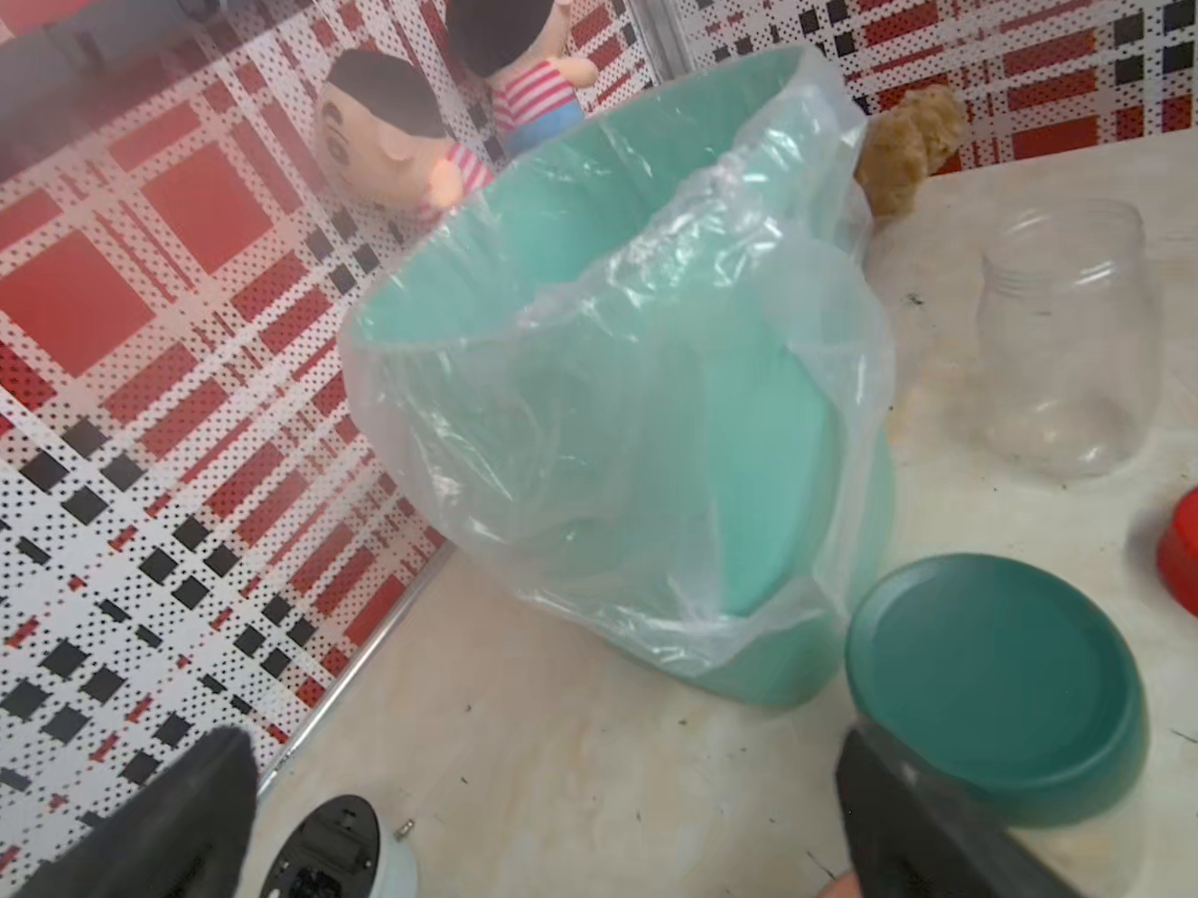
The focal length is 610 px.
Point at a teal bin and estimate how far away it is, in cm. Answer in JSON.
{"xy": [618, 360], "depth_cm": 18.1}
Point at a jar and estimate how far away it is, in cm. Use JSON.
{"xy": [1070, 322], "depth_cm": 29.5}
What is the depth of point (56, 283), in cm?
41.5
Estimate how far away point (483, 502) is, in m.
0.240
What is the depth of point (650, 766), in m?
0.352
